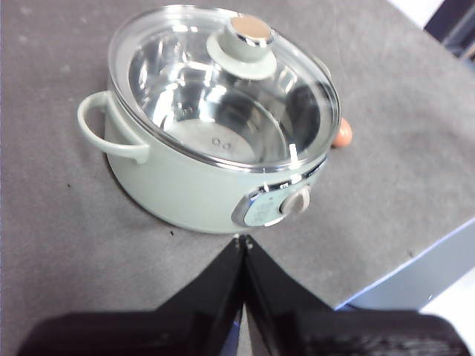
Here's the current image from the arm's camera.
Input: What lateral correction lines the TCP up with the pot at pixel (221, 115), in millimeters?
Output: left: 30
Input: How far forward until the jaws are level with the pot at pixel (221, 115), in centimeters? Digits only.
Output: 35.5
